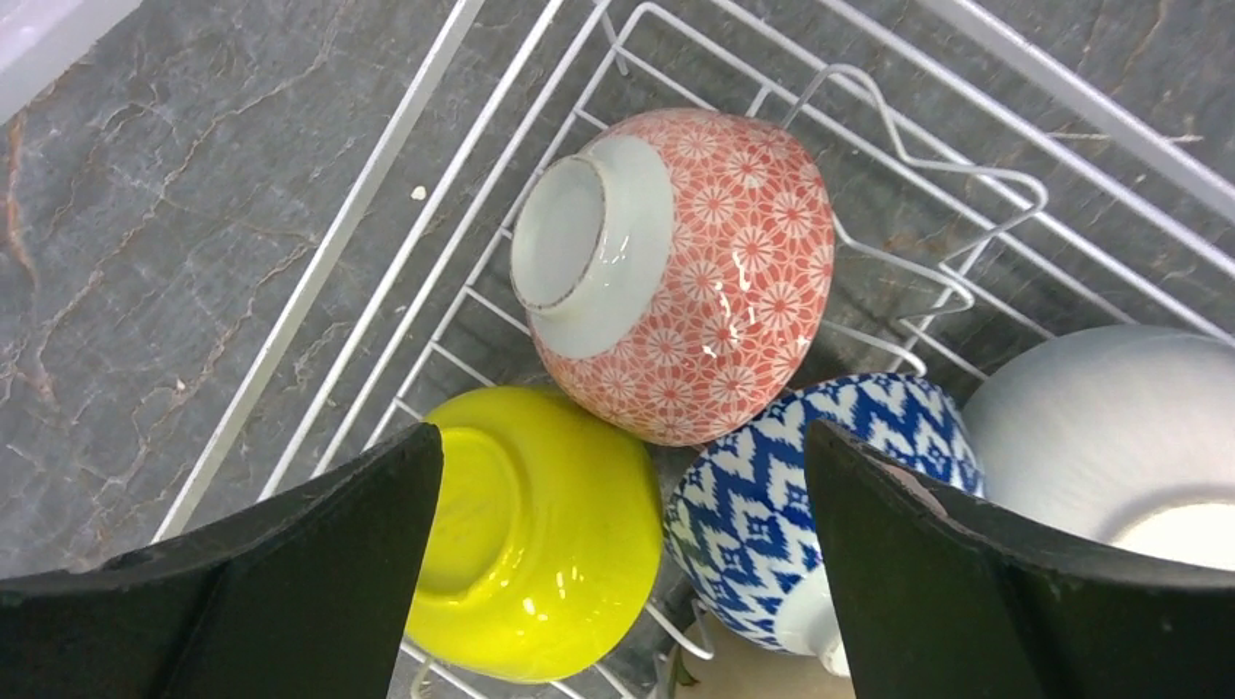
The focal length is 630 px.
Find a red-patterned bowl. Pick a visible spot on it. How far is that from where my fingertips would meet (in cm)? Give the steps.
Where the fingertips would meet: at (618, 430), depth ≈ 14.9 cm
Red-patterned bowl: at (670, 246), depth ≈ 16.7 cm
Forward = object depth - fingertip depth = 16.7 - 14.9 = 1.8 cm
Right of the fingertips ≈ 1.3 cm
Down from the fingertips ≈ -4.6 cm
Total distance = √(forward² + right² + down²) = √(1.8² + 1.3² + (-4.6)²) = 5.1 cm
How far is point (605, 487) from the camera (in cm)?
21.0
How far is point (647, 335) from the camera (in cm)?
17.3
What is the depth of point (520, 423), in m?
0.210
